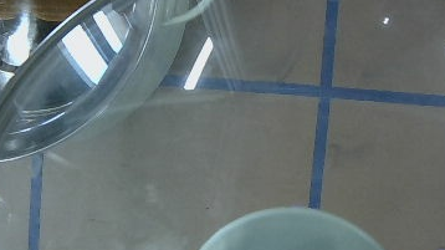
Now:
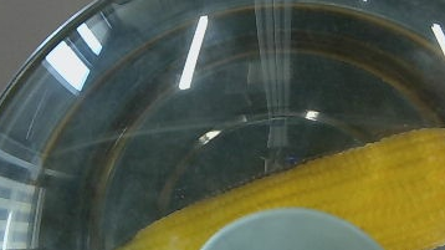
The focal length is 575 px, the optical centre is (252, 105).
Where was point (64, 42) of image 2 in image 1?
out of view
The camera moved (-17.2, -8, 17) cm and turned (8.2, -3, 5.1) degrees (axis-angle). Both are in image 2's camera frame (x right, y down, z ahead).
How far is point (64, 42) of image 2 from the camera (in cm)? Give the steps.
Same point in image 1: out of view, so can't triangulate
Estimated depth ~ 20.9 cm
